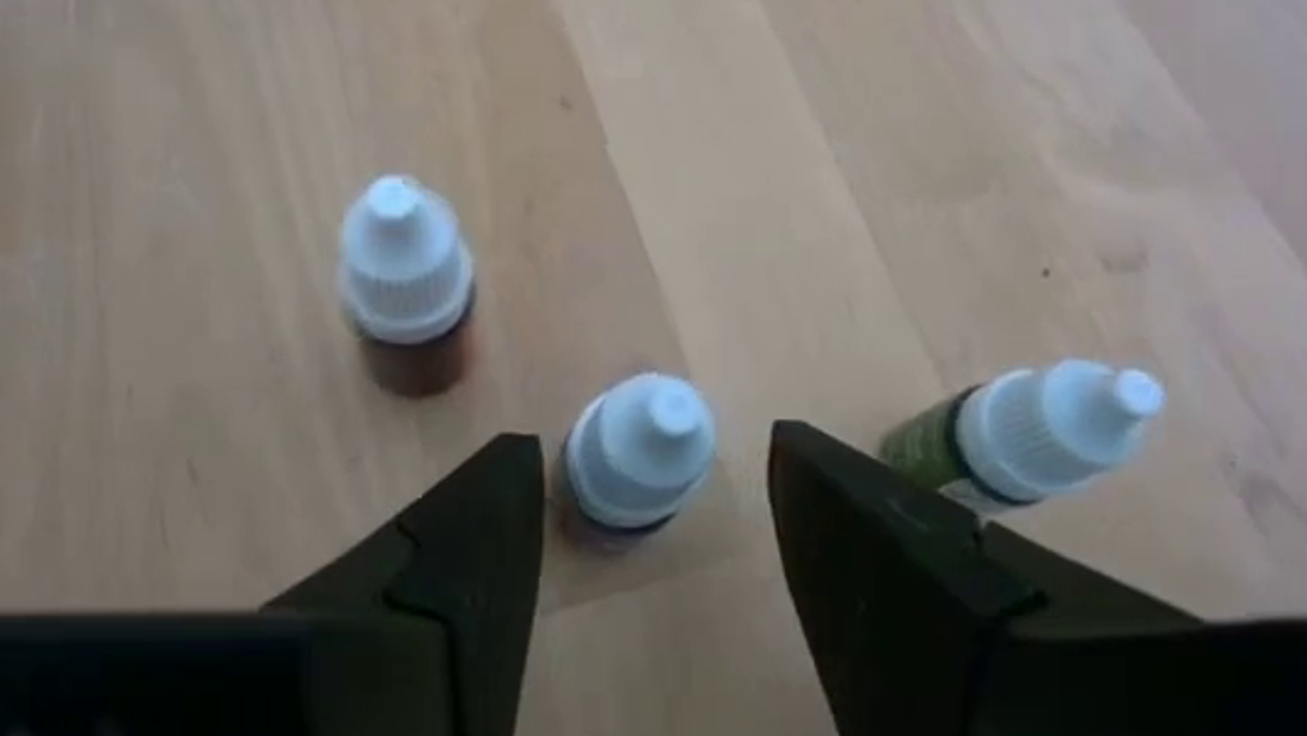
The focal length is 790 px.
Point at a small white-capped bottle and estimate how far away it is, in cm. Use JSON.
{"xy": [638, 455], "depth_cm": 9.9}
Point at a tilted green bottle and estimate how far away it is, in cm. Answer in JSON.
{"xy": [1013, 435], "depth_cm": 10.5}
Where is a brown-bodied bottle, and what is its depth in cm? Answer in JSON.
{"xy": [403, 280], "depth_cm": 9.7}
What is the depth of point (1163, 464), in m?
0.141
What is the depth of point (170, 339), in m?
0.128
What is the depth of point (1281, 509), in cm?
14.0
